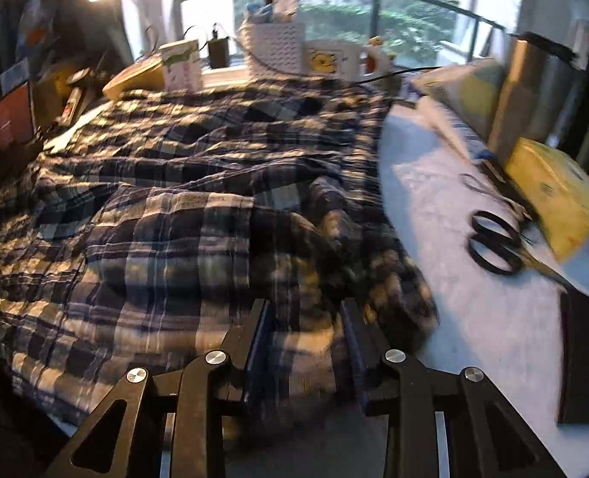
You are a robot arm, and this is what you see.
Which object has the greater depth, the white tabletop at (444, 213) or the pants at (170, 213)?
=> the white tabletop
distance from camera to the point at (299, 112), in inches?
=> 10.2 inches
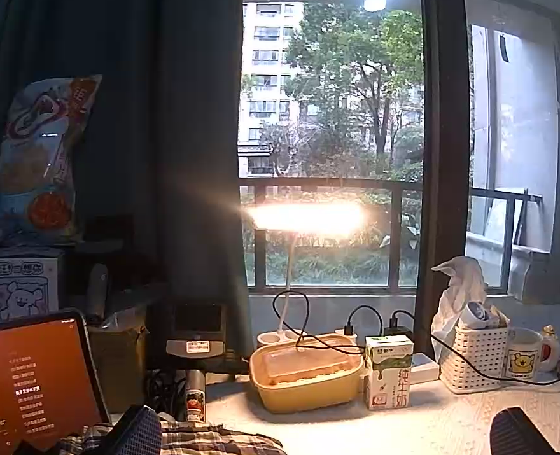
Which object has the greater depth, the point at (120, 105) or the point at (387, 89)?
=> the point at (387, 89)
distance from camera to the point at (157, 212), in inches?
=> 23.1 inches
